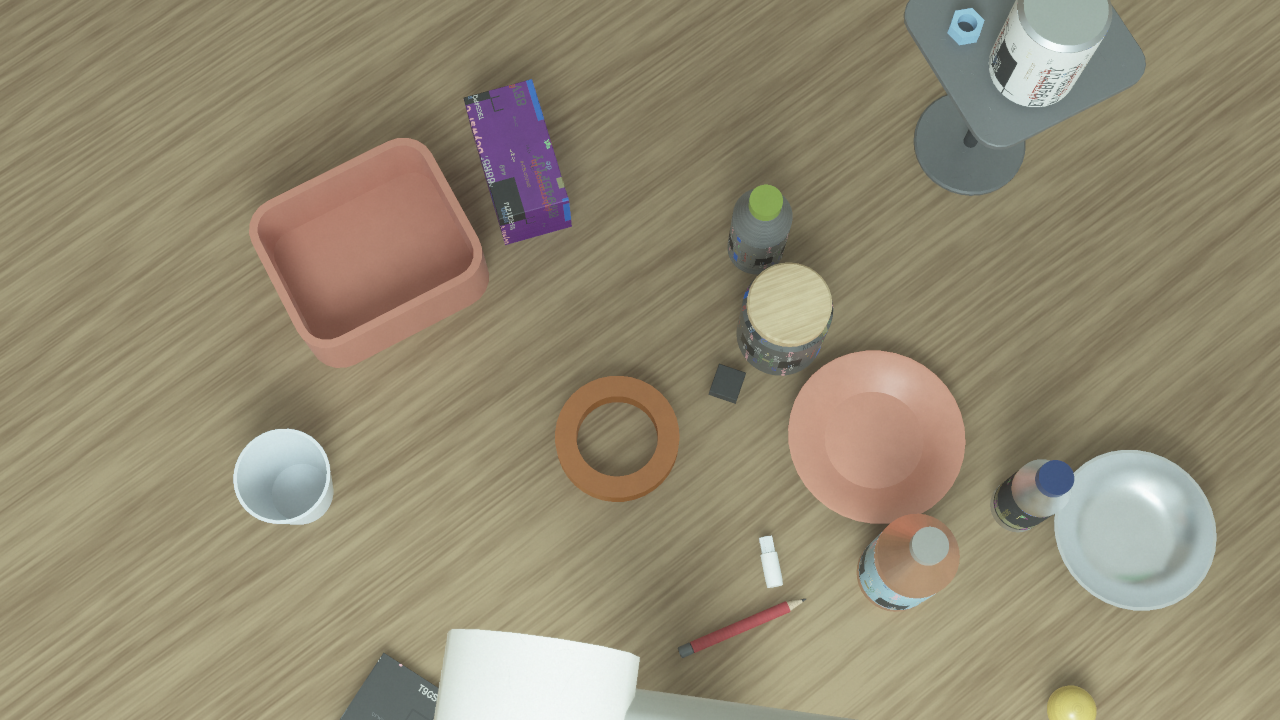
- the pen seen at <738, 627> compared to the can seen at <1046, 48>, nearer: The can
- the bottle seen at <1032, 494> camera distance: 1.34 meters
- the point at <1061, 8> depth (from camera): 1.21 meters
